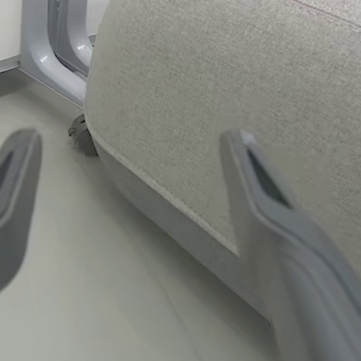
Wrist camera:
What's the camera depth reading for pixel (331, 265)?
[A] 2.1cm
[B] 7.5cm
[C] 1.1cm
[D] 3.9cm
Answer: B
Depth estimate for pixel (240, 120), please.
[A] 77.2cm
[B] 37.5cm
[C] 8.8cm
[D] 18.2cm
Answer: B
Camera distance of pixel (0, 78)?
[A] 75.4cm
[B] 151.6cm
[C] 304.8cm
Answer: A
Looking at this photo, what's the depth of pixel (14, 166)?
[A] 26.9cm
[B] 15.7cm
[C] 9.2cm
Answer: C
